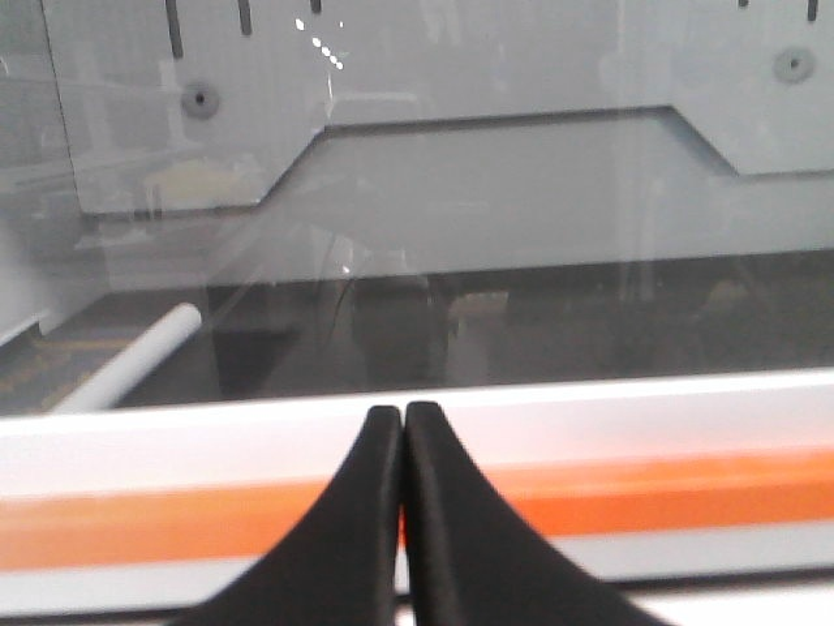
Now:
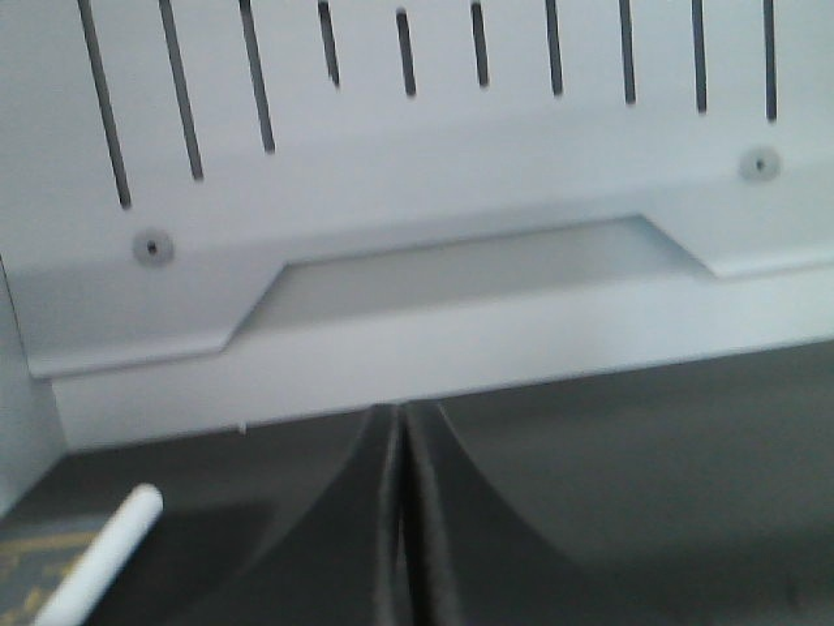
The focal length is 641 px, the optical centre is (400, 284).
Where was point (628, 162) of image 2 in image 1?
[665, 51]
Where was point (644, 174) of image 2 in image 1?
[679, 64]
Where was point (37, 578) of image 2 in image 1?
[87, 365]
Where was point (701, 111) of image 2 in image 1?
[742, 7]
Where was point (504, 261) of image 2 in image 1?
[533, 143]
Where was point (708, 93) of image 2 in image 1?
out of view
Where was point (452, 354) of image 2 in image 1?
[474, 231]
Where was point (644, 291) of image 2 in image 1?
[665, 184]
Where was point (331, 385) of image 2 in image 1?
[357, 250]
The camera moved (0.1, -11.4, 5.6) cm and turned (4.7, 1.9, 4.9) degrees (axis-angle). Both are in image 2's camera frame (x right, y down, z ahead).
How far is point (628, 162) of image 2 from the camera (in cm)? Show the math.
In image 1: (665, 51)
Lens distortion: small
Without the rotation = (665, 51) rotated by (-4.7, -1.9, -4.9) degrees = (616, 92)
Shift in y = 92 - 162 = -70 px
Pixels from centre = 92 - 284 = -192 px
Depth = (focal length * move down - pixels from centre * move ahead) / shift = (641 * (-11.4) - (-192) * 5.6) / (-70) = (-7307.4 - (-1075.2)) / (-70) = -6232.2 / (-70) = 89.0 cm
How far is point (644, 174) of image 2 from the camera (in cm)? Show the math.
In image 1: (679, 64)
Lens distortion: small
Without the rotation = (679, 64) rotated by (-4.7, -1.9, -4.9) degrees = (631, 103)
Shift in y = 103 - 174 = -71 px
Pixels from centre = 103 - 284 = -181 px
Depth = (focal length * move down - pixels from centre * move ahead) / shift = (641 * (-11.4) - (-181) * 5.6) / (-71) = (-7307.4 - (-1013.6)) / (-71) = -6293.8 / (-71) = 88.6 cm
